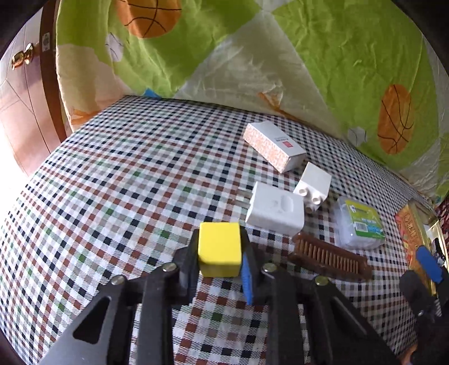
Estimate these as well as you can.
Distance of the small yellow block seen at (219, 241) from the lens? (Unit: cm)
10.0 cm
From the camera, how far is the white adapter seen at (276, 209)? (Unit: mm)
131 mm
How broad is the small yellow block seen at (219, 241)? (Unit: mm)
25 mm
